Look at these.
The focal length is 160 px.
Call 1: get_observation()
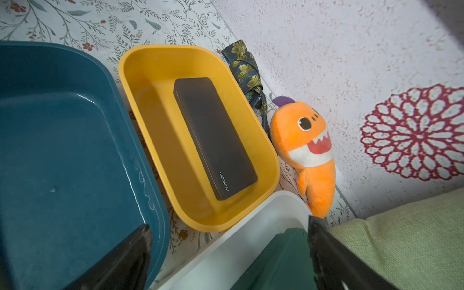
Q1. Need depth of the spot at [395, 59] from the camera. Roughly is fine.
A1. Depth: 12 inches.

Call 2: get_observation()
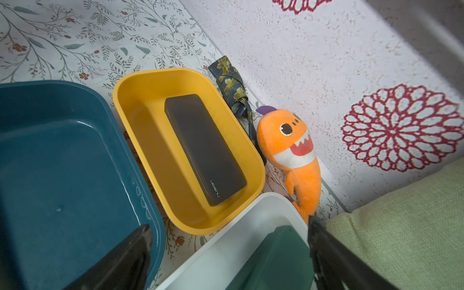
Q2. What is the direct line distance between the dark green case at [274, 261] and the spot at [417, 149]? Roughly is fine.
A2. Straight line: 14 inches.

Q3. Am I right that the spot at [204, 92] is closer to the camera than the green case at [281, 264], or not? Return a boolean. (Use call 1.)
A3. False

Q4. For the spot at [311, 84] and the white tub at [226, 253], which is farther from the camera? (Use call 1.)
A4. I think the spot at [311, 84].

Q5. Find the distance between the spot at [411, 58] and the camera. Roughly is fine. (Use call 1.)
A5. Somewhere near 11 inches.

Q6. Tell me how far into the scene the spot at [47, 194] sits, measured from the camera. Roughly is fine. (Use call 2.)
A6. Close to 8 inches.

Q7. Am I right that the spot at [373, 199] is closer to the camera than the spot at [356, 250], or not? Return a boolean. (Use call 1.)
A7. False

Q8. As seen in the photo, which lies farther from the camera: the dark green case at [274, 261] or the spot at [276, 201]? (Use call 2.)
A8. The spot at [276, 201] lies farther out.

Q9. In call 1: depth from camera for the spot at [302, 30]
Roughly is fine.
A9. Roughly 15 inches.

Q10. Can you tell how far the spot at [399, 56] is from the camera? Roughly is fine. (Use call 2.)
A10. Depth: 12 inches.

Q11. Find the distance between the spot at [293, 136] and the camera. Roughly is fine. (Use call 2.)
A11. Estimated at 12 inches.

